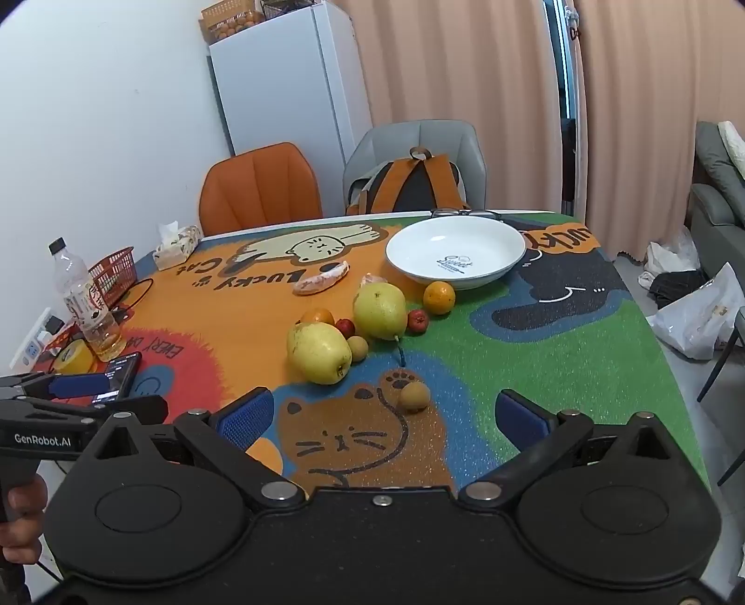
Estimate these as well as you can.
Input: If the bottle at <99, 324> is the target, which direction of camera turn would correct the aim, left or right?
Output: left
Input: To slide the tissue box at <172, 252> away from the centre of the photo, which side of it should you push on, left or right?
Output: right
